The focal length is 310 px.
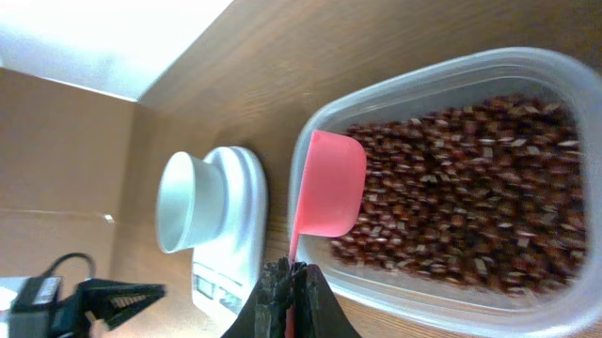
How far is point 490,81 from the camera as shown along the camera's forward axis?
13.5 centimetres

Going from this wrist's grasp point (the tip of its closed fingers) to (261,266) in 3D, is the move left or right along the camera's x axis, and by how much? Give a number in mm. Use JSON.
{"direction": "left", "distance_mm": 41}

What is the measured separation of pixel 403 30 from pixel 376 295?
21.2 centimetres

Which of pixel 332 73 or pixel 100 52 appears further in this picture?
pixel 100 52

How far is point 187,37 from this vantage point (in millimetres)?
676

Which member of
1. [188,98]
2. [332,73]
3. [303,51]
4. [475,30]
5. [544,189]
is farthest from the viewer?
[188,98]

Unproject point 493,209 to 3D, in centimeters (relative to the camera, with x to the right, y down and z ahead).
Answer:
(9.3, 2.0, 14.4)

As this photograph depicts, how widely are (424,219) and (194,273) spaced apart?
0.374 meters

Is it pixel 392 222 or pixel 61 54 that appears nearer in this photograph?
pixel 392 222

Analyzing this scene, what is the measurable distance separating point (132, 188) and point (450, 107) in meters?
0.961

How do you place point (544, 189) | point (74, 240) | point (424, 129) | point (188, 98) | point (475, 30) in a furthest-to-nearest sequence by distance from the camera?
1. point (74, 240)
2. point (188, 98)
3. point (475, 30)
4. point (424, 129)
5. point (544, 189)

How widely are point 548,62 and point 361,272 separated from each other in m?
0.135

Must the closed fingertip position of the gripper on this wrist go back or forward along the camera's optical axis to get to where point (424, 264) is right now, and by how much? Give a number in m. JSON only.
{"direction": "forward", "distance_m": 0.068}

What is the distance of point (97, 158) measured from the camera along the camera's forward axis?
1.006 m

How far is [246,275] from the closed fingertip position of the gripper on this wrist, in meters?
0.258

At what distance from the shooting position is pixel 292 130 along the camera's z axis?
351 millimetres

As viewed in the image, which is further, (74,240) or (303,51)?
(74,240)

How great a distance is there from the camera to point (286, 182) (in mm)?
343

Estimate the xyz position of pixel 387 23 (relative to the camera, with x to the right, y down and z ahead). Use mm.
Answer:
(79, -128, 269)

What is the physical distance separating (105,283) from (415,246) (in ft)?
1.083

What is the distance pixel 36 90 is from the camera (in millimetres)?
924

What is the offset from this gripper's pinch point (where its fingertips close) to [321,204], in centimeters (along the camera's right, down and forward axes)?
(0.9, -2.2, 1.6)

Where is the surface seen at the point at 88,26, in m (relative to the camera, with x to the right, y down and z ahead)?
(-0.461, -0.312, 0.665)

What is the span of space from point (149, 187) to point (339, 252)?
2.339 feet

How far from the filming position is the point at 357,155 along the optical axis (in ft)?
0.387

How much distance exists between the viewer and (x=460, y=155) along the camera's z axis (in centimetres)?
15.7

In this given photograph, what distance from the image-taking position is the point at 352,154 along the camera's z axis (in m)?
0.117
